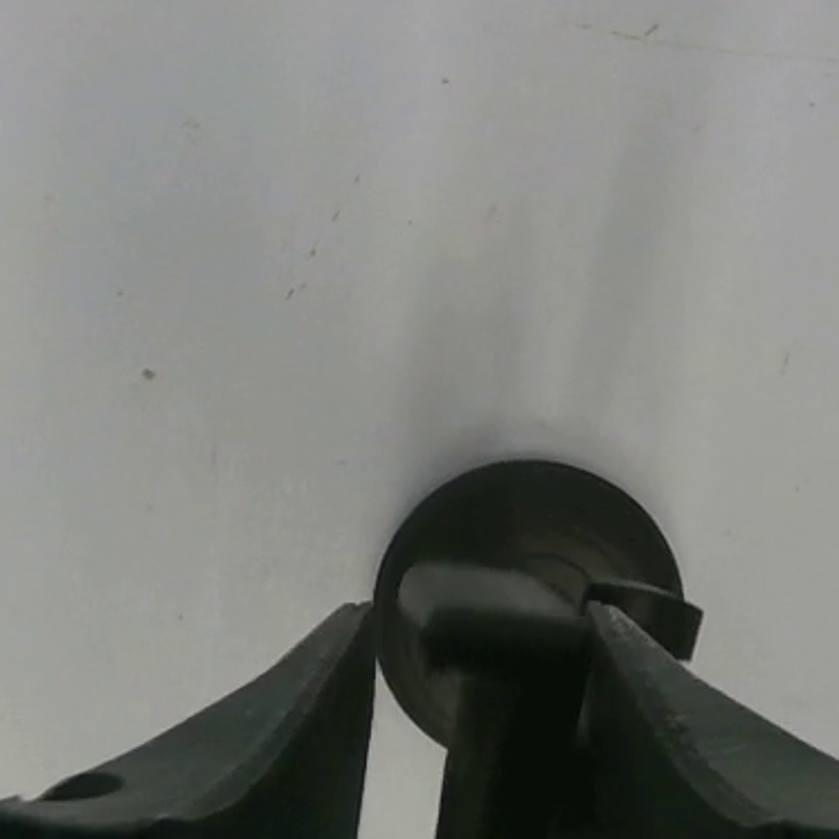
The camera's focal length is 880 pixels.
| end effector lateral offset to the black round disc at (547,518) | right: 2.3 centimeters |
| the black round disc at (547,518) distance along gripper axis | 11.3 centimeters |
